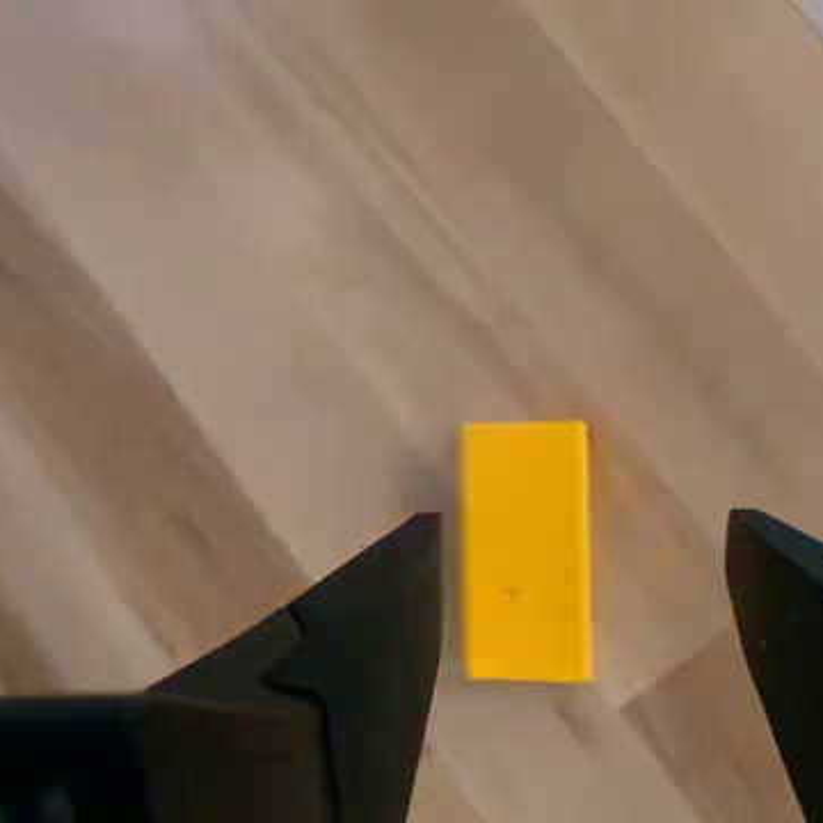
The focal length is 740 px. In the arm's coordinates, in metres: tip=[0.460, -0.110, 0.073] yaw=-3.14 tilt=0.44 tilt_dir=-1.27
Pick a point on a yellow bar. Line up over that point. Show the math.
Yellow bar: pixel (526, 517)
Going straight down, the gripper lands at: (608, 507)
Gap right in the picture ≈ -0.019 m
Gap up in the picture ≈ -0.001 m
Picture right, in the arm's axes = (cos(yaw), sin(yaw)) = (cos(-3.14), sin(-3.14)) = (-1.000, -0.002)
Picture up, in the arm's axes = (-sin(yaw), cos(yaw)) = (0.002, -1.000)
Move = gap right * picture right + gap up * picture up = -0.019 * (-1.000, -0.002) + (-0.001) * (0.002, -1.000) = (0.019, 0.001) m
New position = tip + move = (0.460, -0.110) + (0.019, 0.001) = (0.479, -0.109) m
Distance to move = sqrt(0.019^2 + 0.001^2) = 0.019 m
Lined up before moving (within 0.02 m)? 0.019 < 0.02, so yes
